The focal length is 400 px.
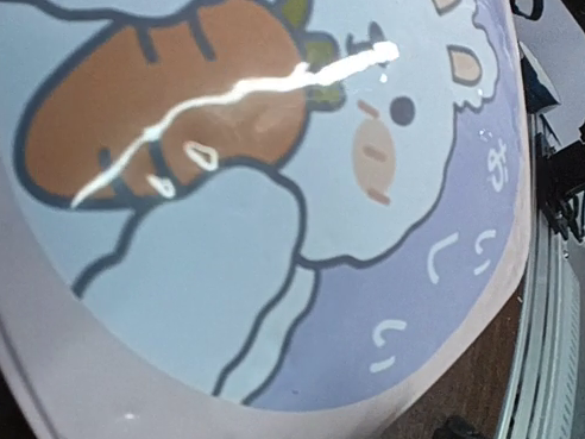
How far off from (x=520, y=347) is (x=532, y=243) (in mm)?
128

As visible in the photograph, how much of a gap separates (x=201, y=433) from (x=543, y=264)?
0.390 m

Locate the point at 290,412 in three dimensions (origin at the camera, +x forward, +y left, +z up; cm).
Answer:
(8.0, 0.0, -4.2)

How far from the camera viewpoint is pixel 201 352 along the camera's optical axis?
7.1cm

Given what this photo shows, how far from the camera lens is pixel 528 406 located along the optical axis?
244mm

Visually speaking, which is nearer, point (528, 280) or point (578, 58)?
point (528, 280)

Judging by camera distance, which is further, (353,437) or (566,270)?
(566,270)

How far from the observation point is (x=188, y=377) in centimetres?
6.9

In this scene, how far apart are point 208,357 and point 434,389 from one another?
166mm

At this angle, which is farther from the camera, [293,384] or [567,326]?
[567,326]

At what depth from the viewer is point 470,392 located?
0.687 feet

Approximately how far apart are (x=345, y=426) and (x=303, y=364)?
0.024 metres

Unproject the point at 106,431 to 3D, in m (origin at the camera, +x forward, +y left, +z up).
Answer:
(0.061, 0.034, -0.039)

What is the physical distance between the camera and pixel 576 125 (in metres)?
0.593

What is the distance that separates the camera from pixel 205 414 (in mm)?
70

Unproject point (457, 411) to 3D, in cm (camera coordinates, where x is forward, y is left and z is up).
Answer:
(19.6, -9.5, -10.7)

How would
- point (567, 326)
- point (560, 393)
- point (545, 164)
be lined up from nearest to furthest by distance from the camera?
point (560, 393)
point (567, 326)
point (545, 164)

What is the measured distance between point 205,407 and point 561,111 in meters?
0.758

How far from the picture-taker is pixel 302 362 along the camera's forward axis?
0.271 feet

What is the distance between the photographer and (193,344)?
0.070m

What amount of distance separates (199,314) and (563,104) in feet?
2.445

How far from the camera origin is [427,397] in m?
0.187

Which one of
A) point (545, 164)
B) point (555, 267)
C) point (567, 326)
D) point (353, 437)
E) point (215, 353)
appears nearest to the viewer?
point (215, 353)
